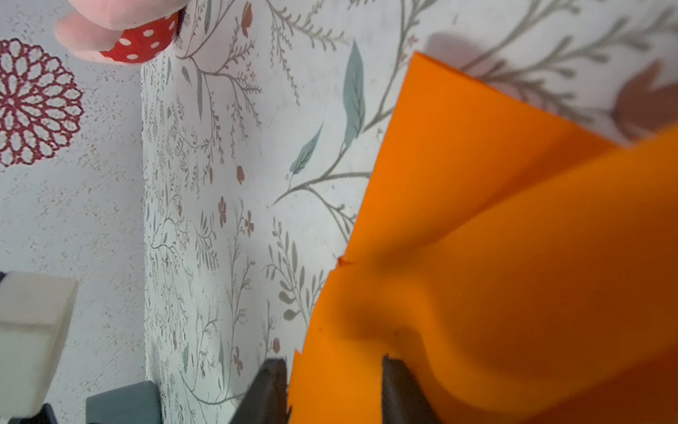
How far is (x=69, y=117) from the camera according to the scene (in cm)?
55.0

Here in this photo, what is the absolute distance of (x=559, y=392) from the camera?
0.065 meters

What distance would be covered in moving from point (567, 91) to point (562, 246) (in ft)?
0.079

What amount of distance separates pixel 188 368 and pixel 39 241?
1.310 feet

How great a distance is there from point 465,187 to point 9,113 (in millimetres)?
673

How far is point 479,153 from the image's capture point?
74mm

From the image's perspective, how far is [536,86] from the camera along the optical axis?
6.5cm

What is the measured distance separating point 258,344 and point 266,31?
13.9 centimetres

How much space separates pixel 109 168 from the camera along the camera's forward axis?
0.585 metres

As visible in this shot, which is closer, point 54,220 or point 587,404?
point 587,404

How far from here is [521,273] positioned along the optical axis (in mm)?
68

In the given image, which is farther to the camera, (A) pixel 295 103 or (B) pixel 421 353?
(A) pixel 295 103

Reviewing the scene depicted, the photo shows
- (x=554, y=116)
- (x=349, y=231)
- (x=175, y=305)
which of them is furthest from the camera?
(x=175, y=305)

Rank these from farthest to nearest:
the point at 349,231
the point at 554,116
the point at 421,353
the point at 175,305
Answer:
the point at 175,305 → the point at 349,231 → the point at 421,353 → the point at 554,116

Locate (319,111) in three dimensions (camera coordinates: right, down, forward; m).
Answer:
(-0.007, -0.033, 0.127)

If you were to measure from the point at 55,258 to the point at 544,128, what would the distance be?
0.686 metres

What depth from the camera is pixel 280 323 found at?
0.165 meters

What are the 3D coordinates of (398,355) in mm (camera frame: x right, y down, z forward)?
(15, 34, 99)

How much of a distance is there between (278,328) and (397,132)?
4.23 inches

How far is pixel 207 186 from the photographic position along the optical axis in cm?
25.3

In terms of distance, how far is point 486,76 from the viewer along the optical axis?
73mm

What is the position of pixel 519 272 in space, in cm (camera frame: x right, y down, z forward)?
(3.2, 1.0, 6.8)

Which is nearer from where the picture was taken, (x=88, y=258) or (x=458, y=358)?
(x=458, y=358)
